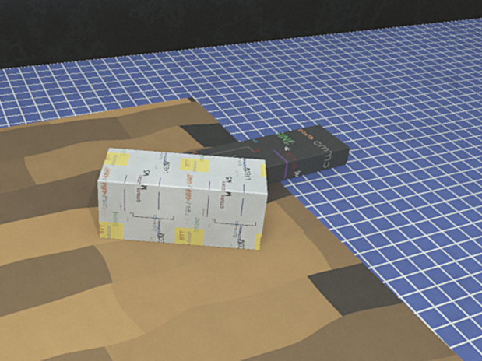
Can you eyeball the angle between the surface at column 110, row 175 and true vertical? roughly 90 deg
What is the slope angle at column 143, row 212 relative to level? roughly 90 deg
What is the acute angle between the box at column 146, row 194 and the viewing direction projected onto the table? roughly 86 deg
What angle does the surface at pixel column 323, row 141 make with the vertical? roughly 90 deg
